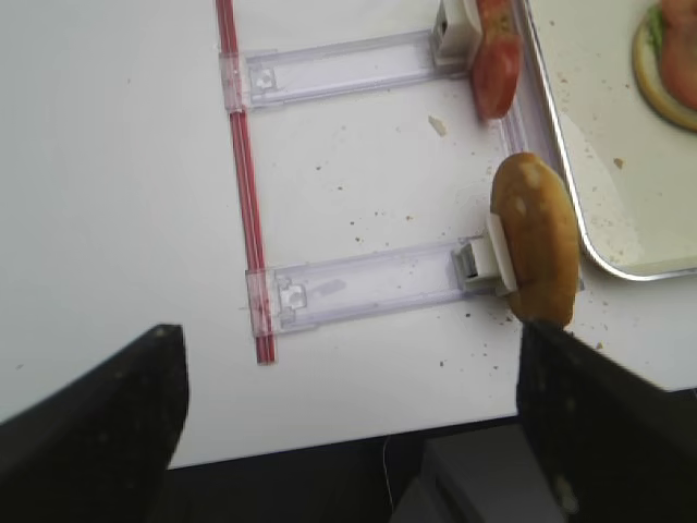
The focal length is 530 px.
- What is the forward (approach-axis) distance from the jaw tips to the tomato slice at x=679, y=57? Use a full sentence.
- Looking down the gripper's axis, the fingertips are behind the tomato slice at x=679, y=57 by 22.0 centimeters.
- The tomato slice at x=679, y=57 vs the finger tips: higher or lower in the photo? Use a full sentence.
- The tomato slice at x=679, y=57 is higher in the photo.
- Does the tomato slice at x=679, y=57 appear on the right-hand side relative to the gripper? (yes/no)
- Yes
